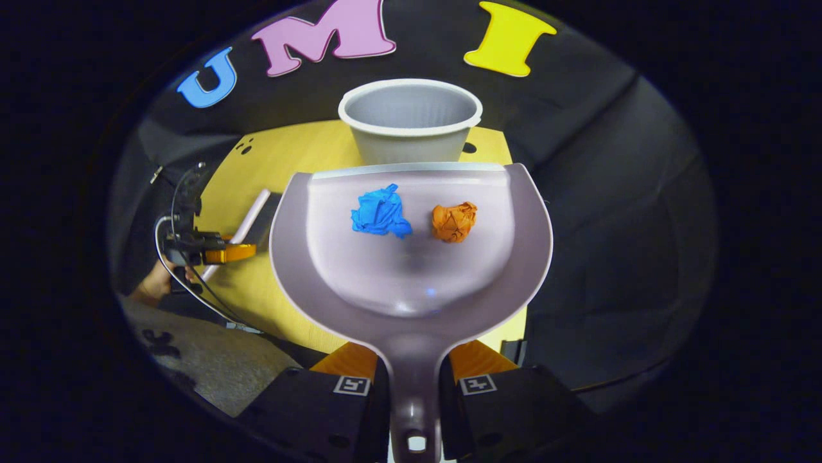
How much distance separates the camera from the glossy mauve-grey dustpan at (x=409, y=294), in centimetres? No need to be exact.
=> Roughly 16 centimetres from the viewpoint.
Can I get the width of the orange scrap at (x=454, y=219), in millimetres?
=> Around 36 millimetres, I'd say.
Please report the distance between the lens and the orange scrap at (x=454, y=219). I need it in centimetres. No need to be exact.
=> That's 16 centimetres.
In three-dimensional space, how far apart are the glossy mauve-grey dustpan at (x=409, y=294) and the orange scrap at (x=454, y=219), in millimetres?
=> Just about 77 millimetres.
